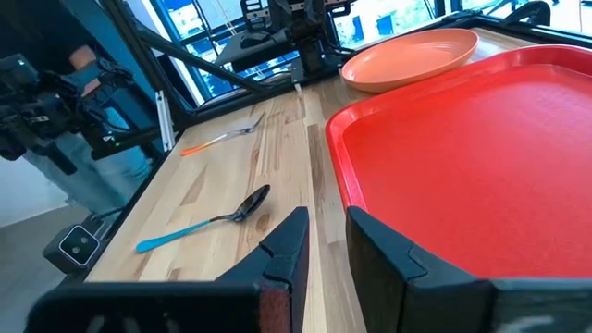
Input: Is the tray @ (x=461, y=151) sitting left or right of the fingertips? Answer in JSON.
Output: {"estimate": "right"}
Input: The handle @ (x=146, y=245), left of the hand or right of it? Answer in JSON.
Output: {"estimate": "left"}
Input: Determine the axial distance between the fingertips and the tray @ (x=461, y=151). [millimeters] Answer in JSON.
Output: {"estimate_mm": 233}
